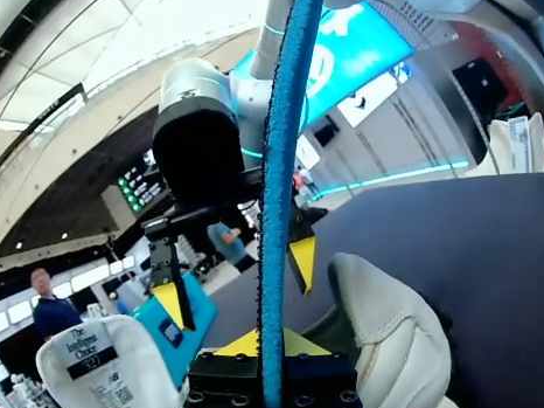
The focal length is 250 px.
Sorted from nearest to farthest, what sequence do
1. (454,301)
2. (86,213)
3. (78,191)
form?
(454,301) → (78,191) → (86,213)

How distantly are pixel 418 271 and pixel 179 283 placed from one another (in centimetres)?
25.4

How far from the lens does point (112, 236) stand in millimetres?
5948

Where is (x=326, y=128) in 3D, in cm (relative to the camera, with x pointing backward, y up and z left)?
(-501.3, 163.4, -113.9)

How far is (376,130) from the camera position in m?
3.895

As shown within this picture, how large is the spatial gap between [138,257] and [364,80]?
6.823 metres

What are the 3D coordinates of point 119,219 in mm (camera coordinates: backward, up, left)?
(-6070, -309, 4324)

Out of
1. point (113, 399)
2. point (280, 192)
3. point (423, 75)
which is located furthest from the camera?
point (423, 75)

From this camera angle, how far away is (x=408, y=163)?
11.951ft

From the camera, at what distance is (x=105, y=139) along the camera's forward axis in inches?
191.57

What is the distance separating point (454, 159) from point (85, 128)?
7250 mm

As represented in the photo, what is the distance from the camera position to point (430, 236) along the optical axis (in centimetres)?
29.5

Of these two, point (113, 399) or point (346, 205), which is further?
point (346, 205)

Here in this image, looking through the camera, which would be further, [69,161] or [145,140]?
[145,140]

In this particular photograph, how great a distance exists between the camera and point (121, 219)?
6.095 metres

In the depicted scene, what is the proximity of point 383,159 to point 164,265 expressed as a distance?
4629 mm

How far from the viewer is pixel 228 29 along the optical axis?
15.673 feet

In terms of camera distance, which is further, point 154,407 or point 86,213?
point 86,213

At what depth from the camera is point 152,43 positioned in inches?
167.96

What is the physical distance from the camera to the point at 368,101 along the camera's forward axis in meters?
3.632

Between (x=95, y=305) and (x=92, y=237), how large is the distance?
2090 mm

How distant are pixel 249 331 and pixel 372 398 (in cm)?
37.1

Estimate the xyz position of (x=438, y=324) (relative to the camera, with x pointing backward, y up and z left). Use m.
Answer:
(-0.085, -0.053, -0.078)
